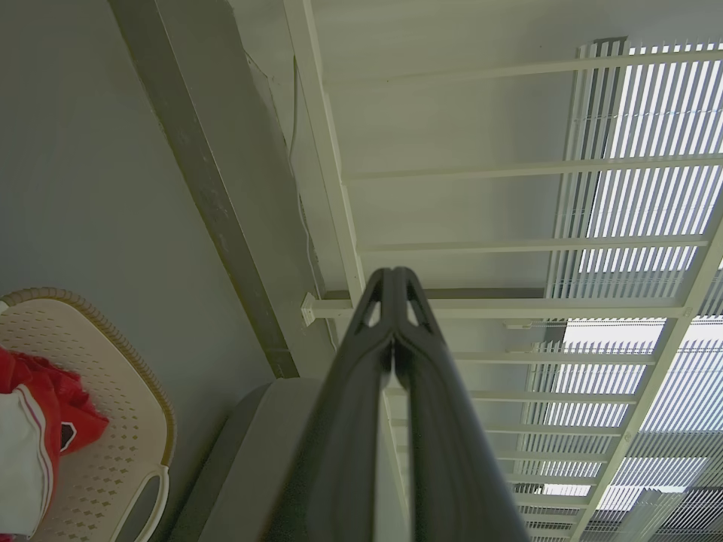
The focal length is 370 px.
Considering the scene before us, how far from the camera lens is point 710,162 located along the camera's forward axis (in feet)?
2.065

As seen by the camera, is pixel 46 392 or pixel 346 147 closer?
pixel 46 392

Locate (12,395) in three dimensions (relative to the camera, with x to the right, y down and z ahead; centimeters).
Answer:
(-33.1, 11.8, 34.9)

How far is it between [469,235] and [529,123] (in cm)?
34.3

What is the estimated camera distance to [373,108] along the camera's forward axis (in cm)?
90.3

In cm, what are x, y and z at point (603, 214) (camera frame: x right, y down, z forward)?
(55.6, -13.1, 81.3)

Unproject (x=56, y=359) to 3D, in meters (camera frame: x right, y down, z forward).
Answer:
(-0.338, 0.098, 0.412)

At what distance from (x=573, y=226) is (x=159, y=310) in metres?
0.880

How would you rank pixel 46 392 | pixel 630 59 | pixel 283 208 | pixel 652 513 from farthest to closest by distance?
pixel 652 513 > pixel 283 208 > pixel 630 59 > pixel 46 392

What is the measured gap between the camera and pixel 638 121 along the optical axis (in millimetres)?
720

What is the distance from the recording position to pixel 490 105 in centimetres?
85.2

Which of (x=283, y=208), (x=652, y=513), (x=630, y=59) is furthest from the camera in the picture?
(x=652, y=513)

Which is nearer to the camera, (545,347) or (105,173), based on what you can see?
(105,173)

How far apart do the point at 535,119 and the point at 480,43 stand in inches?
8.89

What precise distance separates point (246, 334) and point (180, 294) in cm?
23.6

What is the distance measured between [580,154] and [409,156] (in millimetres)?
406

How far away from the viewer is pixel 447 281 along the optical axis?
110.7cm

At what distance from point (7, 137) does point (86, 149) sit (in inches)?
3.83

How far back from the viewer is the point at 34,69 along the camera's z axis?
0.422m

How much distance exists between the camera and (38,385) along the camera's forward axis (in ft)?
1.255

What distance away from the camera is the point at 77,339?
0.386m

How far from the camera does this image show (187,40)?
1.900 ft
